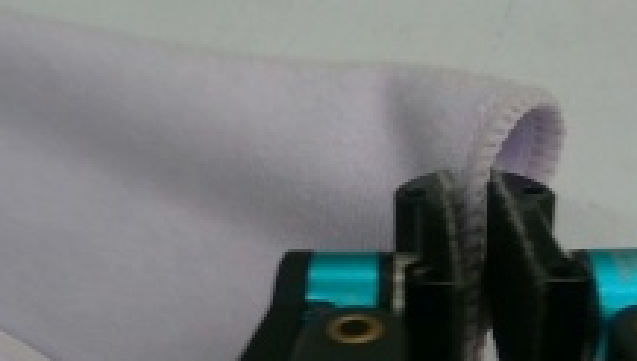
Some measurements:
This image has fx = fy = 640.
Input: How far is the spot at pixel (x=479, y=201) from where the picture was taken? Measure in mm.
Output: 99 millimeters, roughly.
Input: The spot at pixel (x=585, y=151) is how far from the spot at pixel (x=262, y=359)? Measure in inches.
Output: About 5.6 inches, straight-line.
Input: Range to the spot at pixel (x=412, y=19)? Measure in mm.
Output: It's 231 millimeters away.
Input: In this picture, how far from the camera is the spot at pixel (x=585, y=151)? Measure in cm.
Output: About 18.1 centimeters from the camera.
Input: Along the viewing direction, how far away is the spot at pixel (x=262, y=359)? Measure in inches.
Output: 2.8 inches or so.
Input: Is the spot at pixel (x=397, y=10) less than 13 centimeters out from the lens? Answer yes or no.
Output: no
